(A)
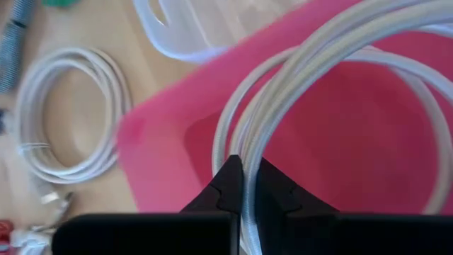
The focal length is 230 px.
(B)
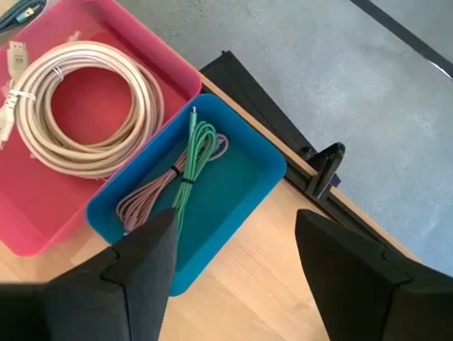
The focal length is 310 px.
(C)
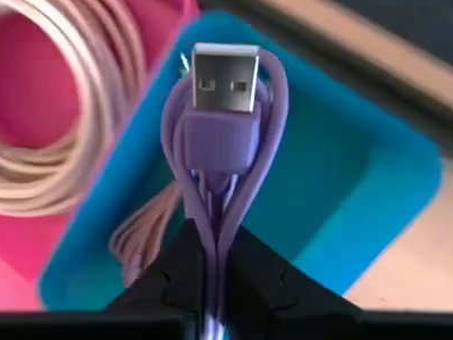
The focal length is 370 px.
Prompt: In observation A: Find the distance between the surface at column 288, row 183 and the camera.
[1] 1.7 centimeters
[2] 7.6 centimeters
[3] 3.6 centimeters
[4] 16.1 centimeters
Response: 2

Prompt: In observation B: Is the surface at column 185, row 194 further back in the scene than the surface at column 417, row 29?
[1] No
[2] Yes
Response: 1

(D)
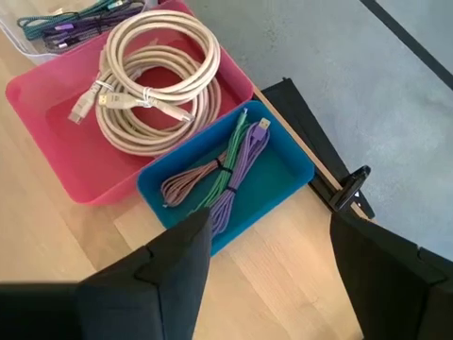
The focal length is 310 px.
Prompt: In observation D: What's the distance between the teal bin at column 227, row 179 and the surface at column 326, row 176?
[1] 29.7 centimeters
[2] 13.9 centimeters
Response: 2

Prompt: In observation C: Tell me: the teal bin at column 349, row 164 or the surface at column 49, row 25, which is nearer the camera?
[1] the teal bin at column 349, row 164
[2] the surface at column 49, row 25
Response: 2

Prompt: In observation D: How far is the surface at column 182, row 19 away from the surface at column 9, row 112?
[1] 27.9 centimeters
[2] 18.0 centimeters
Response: 1

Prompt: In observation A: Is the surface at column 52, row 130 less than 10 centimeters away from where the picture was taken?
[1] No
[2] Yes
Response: 1

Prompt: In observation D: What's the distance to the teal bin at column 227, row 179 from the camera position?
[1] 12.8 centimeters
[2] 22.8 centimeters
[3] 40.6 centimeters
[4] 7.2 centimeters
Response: 3

